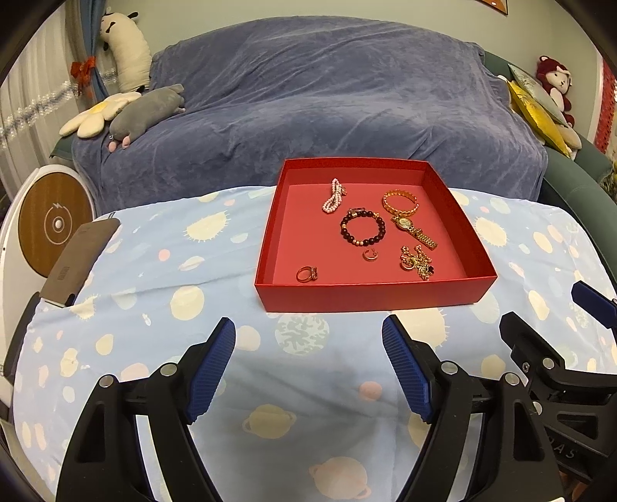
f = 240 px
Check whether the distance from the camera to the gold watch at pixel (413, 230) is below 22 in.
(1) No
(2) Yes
2
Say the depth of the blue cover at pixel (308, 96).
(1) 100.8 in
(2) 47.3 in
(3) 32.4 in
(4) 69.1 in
3
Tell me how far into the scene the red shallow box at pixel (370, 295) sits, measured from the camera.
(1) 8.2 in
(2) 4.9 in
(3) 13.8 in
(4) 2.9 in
1
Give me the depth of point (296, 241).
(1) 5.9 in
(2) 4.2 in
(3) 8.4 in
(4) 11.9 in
4
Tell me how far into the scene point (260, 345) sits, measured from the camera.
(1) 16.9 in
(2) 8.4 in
2
